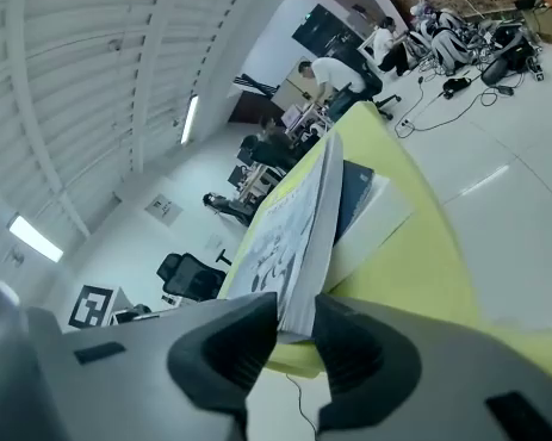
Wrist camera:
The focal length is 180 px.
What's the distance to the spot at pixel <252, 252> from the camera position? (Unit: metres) 0.27
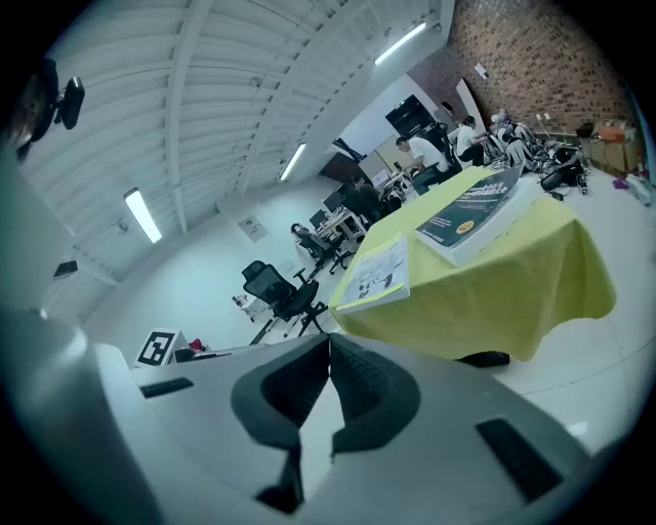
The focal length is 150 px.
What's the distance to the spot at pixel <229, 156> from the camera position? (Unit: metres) 2.20
